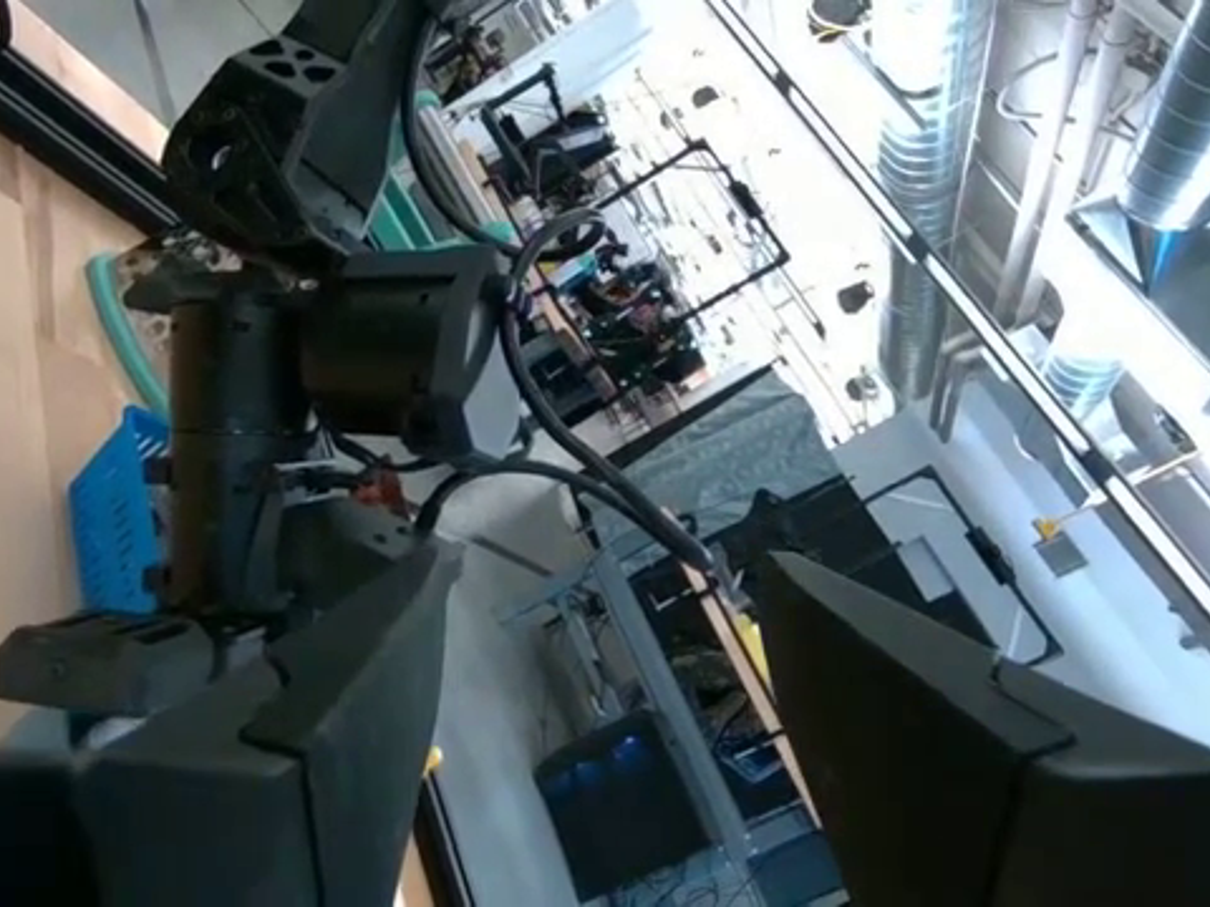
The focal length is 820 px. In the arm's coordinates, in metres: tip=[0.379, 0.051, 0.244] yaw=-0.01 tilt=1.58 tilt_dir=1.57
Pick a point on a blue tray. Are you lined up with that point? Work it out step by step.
Blue tray: pixel (119, 515)
Going straight down, the gripper lands: below the picture
Gap right in the picture: about -0.028 m
Gap up in the picture: about 0.246 m
Picture right, in the arm's axes = (cos(yaw), sin(yaw)) = (cos(-0.01), sin(-0.01)) = (1.000, -0.010)
Picture up, in the arm's axes = (-sin(yaw), cos(yaw)) = (0.010, 1.000)
Move = gap right * picture right + gap up * picture up = -0.028 * (1.000, -0.010) + 0.246 * (0.010, 1.000) = (-0.026, 0.246) m
Target = tip + move = (0.379, 0.051) + (-0.026, 0.246) = (0.353, 0.297) m
Length of the move = sqrt((-0.026)^2 + 0.246^2) = 0.247 m
Lined up (within 0.02 m)? 0.247 >= 0.02, so no
